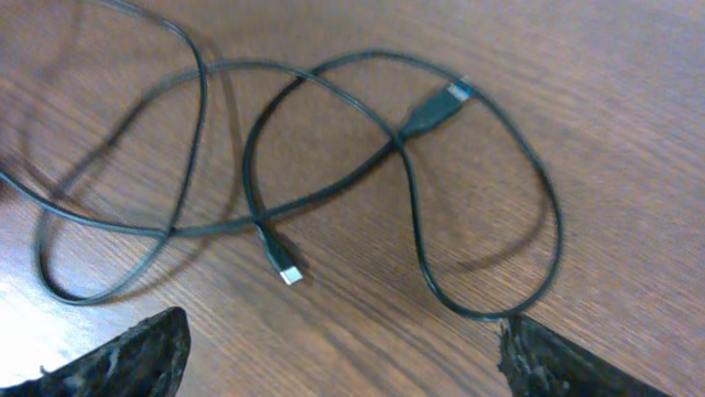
From the viewpoint of this photo, the small plug at pixel (285, 265) is 17 centimetres away.
In camera coordinates, the large plug at pixel (435, 108) has a depth of 19 centimetres.
The small plug at pixel (285, 265) lies at a distance from point (47, 285) of about 12 centimetres.
The camera's distance to point (682, 340) comes out to 15 centimetres.
